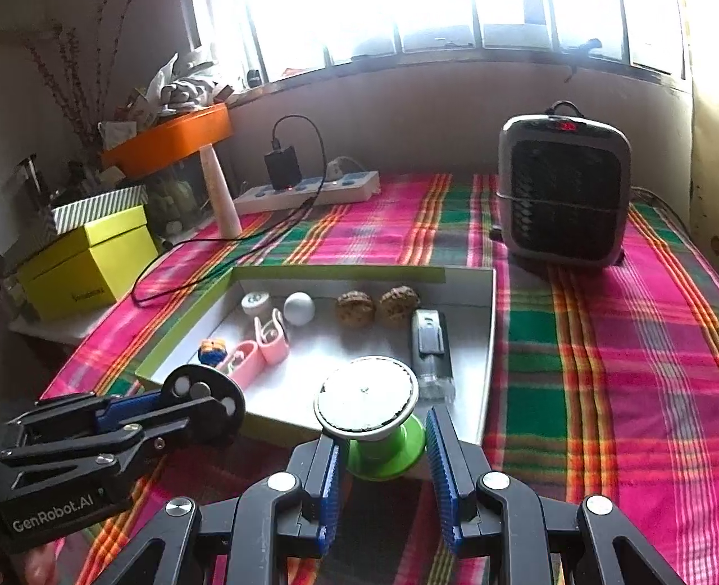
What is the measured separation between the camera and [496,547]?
5.6cm

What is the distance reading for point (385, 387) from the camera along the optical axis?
104 mm

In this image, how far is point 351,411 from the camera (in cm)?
9.9

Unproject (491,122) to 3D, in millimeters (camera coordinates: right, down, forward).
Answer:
(219, -298, 514)

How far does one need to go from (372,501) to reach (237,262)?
1.106 ft

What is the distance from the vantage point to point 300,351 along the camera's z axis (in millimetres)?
253

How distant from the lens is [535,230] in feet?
0.877

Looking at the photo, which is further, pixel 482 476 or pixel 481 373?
pixel 481 373

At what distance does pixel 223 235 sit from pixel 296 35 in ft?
1.469

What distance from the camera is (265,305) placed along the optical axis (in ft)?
0.949

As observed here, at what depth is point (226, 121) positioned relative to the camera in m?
0.609

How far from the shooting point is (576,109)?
240mm

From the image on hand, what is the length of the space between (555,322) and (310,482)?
0.218 meters

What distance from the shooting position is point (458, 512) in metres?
0.065

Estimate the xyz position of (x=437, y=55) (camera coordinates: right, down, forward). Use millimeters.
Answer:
(124, -414, 485)

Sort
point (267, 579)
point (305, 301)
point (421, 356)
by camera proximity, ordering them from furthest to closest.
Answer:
point (305, 301) > point (421, 356) > point (267, 579)

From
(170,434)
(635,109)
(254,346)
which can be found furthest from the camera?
(635,109)

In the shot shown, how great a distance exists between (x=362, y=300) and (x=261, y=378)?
0.093m

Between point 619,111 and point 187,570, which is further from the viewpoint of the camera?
point 619,111

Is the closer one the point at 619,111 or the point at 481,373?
the point at 481,373

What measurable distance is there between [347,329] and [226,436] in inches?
5.28

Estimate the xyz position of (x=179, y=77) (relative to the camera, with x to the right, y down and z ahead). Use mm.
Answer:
(-353, -424, 511)

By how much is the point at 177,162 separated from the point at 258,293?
1.374 ft
